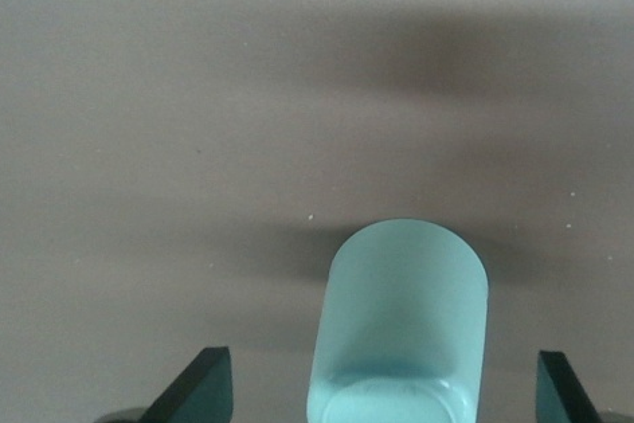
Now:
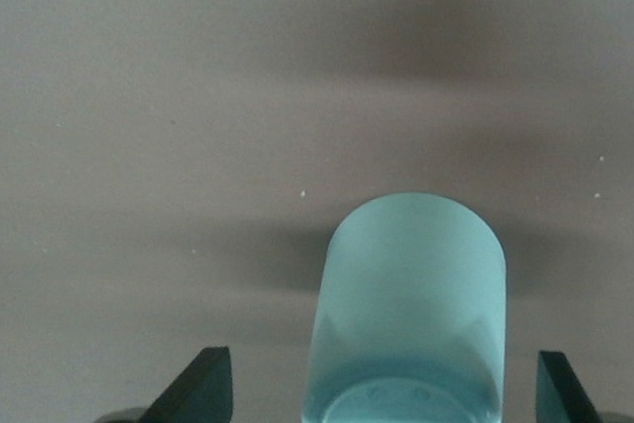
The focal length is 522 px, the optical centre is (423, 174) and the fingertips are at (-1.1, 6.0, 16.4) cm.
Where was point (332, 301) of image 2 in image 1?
[334, 311]
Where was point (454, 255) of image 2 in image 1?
[442, 276]
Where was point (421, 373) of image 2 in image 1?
[409, 375]
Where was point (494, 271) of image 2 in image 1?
[478, 289]
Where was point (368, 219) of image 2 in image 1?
[367, 242]
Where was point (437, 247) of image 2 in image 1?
[427, 269]
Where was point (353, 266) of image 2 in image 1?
[353, 284]
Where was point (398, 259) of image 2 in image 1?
[392, 279]
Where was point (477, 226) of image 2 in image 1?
[464, 249]
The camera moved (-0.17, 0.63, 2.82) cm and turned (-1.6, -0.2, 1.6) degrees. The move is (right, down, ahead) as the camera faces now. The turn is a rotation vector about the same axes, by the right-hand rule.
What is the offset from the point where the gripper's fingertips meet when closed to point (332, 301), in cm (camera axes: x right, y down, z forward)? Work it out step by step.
Match in image 1: (334, 311)
Lens distortion: small
With the camera's turn undone = (334, 311) rotated by (1.6, 0.2, -1.6) degrees = (340, 298)
Parallax in x = 340 - 332 = 8 px, too small to triangulate
Depth by eye ≈ 17.0 cm
Right of the camera = (x - centre x) * depth / focal length = (332 - 423) * 17.0 / 522 = -3.0 cm
Down from the camera = (y - centre y) * depth / focal length = (301 - 174) * 17.0 / 522 = 4.1 cm
Offset = (right, down, depth) - fingertips = (-3.0, 4.1, 17.0) - (-1.1, 6.0, 16.4) = (-1.9, -1.9, 0.6) cm
Between the fingers? maybe
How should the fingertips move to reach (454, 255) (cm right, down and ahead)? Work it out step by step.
Match in image 1: (442, 276)
Lens distortion: small
With the camera's turn undone = (442, 276) rotated by (1.6, 0.2, -1.6) degrees = (446, 260)
Parallax in x = 446 - 454 = -8 px, too small to triangulate
Depth by eye ≈ 18.0 cm
Right of the camera = (x - centre x) * depth / focal length = (454 - 423) * 18.0 / 522 = 1.1 cm
Down from the camera = (y - centre y) * depth / focal length = (255 - 174) * 18.0 / 522 = 2.8 cm
Offset = (right, down, depth) - fingertips = (1.1, 2.8, 18.0) - (-1.1, 6.0, 16.4) = (2.2, -3.2, 1.6) cm
Between the fingers? no
